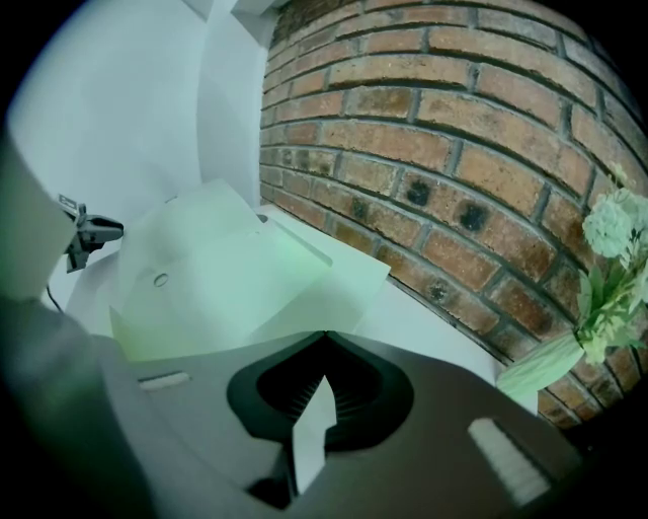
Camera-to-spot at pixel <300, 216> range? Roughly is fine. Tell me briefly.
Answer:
Around 392 millimeters.
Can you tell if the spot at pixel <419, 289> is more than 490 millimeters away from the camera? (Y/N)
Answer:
N
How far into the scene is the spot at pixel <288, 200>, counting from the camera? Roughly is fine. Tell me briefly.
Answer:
That's 407 millimeters.
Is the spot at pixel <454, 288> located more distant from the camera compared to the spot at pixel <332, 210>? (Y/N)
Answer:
N
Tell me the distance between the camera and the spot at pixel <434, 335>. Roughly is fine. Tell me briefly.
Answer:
Roughly 182 millimeters.
